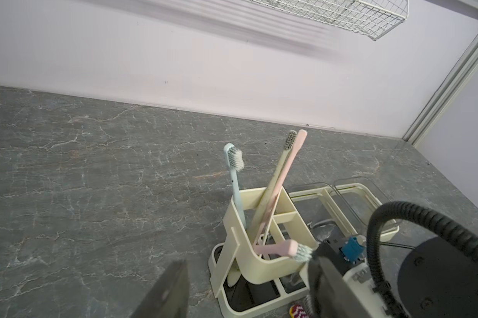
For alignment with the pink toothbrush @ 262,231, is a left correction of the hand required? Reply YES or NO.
NO.
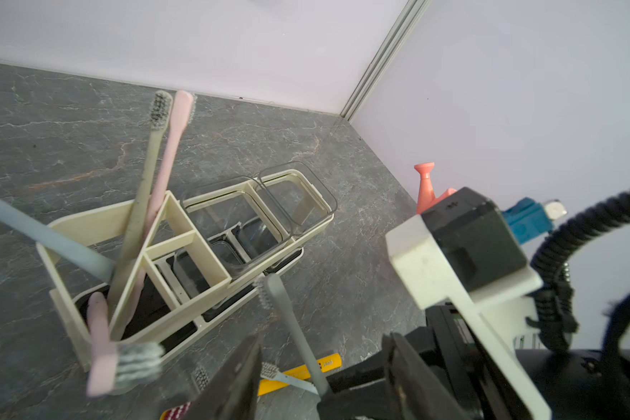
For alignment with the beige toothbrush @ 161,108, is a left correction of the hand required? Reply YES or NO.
YES.
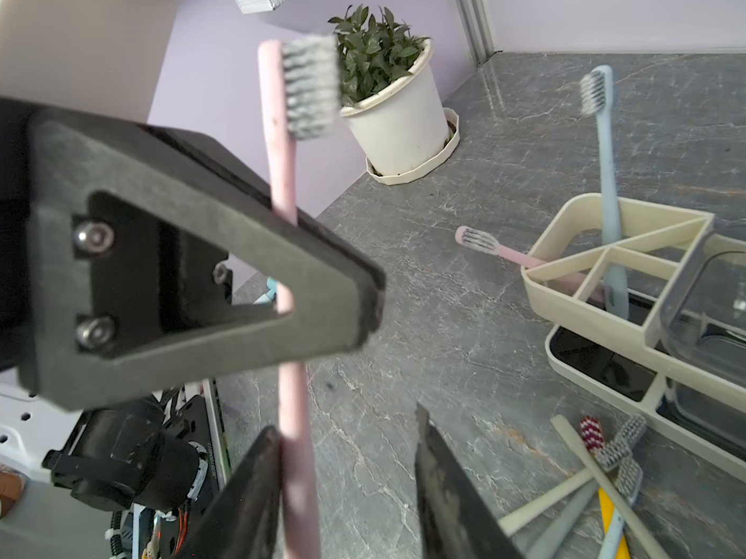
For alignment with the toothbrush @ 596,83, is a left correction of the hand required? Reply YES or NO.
NO.
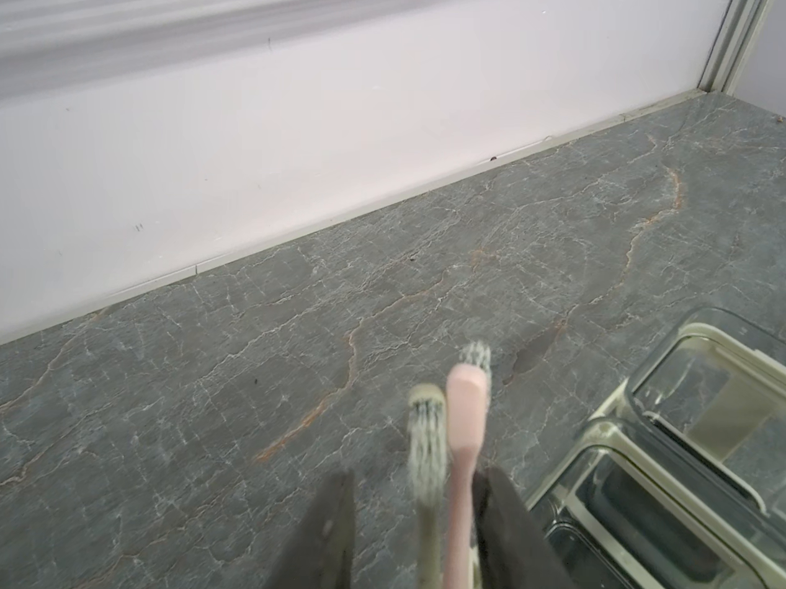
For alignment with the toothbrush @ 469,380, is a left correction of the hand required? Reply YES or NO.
NO.
